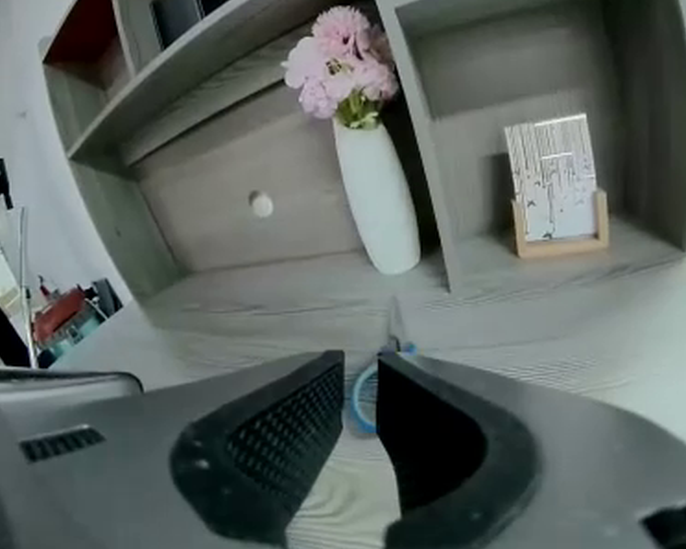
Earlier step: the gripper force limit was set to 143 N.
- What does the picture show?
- A gripper points at blue-handled scissors on a pale surface, in front of grey shelving with a white vase of pink flowers and a small wooden-based frame.
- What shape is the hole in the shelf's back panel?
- Round
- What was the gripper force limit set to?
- The gripper force limit was set to 143 N.
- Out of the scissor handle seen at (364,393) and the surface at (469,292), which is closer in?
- the scissor handle seen at (364,393)
